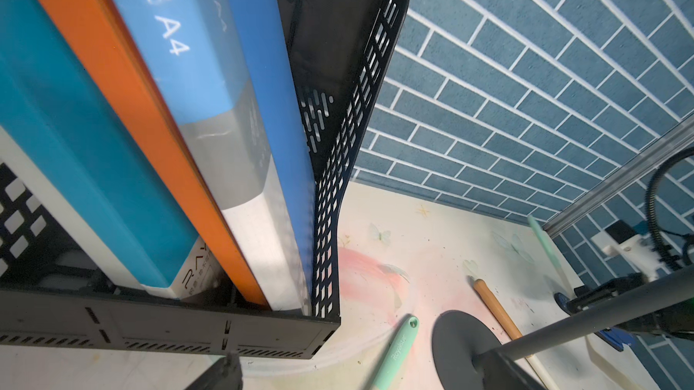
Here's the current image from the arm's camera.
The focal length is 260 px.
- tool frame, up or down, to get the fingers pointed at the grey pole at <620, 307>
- down
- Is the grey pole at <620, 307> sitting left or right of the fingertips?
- right
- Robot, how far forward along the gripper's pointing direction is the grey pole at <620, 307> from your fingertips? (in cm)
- approx. 9.9 cm
